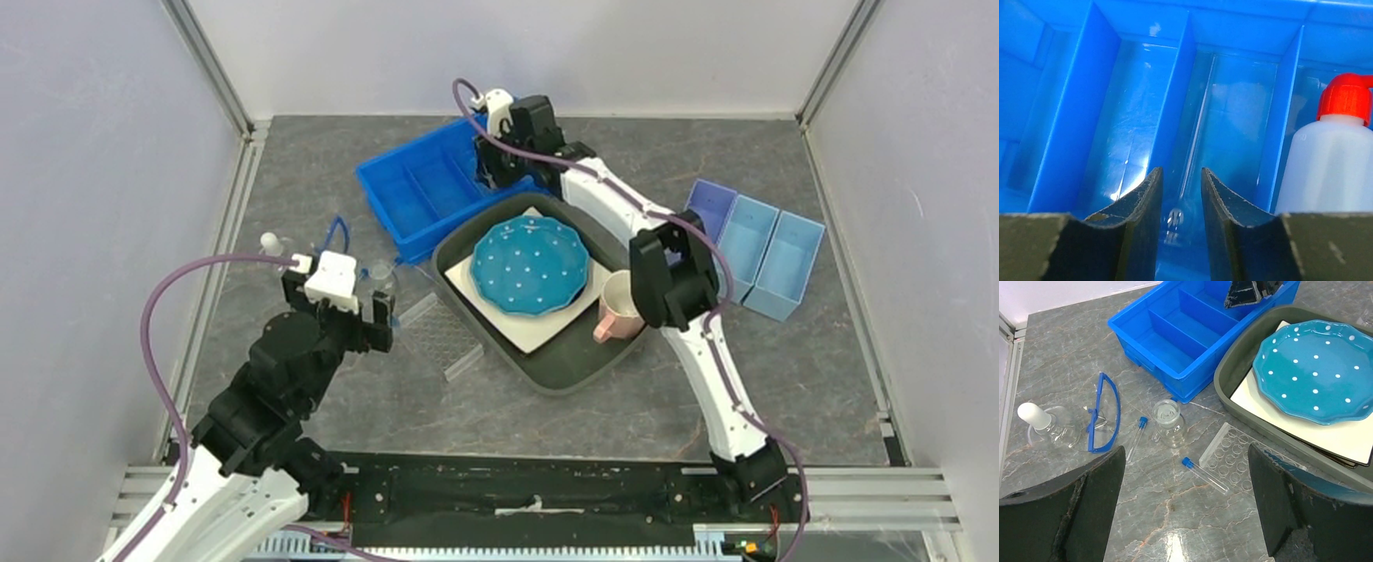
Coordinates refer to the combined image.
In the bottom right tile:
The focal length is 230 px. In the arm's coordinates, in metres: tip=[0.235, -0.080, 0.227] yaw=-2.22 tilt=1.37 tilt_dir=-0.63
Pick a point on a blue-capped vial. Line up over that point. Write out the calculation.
Blue-capped vial: at (1203, 474)
Spot straight below the gripper: (1202, 503)
Error right in the picture ≈ 0.002 m
Error up in the picture ≈ 0.043 m
Picture right, in the arm's axes = (cos(yaw), sin(yaw)) = (cos(-2.22), sin(-2.22)) = (-0.605, -0.797)
Picture up, in the arm's axes = (-sin(yaw), cos(yaw)) = (0.797, -0.605)
Move = error right × picture right + error up × picture up = 0.002 × (-0.605, -0.797) + 0.043 × (0.797, -0.605) = (0.033, -0.028) m
Goal = tip + move = (0.235, -0.080) + (0.033, -0.028) = (0.268, -0.108) m
Length of the move = √(0.033² + (-0.028)²) = 0.043 m
Already lined up (within 0.02 m)? 0.043 ≥ 0.02, so no
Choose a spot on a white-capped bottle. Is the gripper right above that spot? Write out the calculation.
White-capped bottle: at (1043, 424)
Spot straight below the gripper: (1202, 503)
Error right in the picture ≈ -0.237 m
Error up in the picture ≈ 0.107 m
Picture right, in the arm's axes = (cos(yaw), sin(yaw)) = (cos(-2.22), sin(-2.22)) = (-0.605, -0.797)
Picture up, in the arm's axes = (-sin(yaw), cos(yaw)) = (0.797, -0.605)
Move = error right × picture right + error up × picture up = -0.237 × (-0.605, -0.797) + 0.107 × (0.797, -0.605) = (0.229, 0.124) m
Goal = tip + move = (0.235, -0.080) + (0.229, 0.124) = (0.464, 0.044) m
Length of the move = √(0.229² + 0.124²) = 0.260 m
Lined up (within 0.02 m)? 0.260 ≥ 0.02, so no
